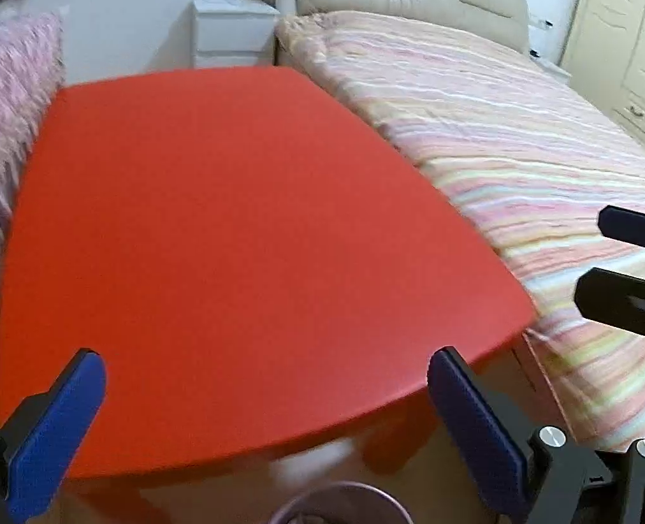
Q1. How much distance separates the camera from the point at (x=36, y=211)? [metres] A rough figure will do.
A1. 0.36

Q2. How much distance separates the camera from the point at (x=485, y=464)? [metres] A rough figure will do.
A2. 0.08

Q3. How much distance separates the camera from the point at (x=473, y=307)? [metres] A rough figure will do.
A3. 0.38

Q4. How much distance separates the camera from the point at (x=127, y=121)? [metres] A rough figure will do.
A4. 0.53

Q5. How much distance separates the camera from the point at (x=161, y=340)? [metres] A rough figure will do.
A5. 0.29

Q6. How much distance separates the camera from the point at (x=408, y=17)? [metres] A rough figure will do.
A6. 1.61

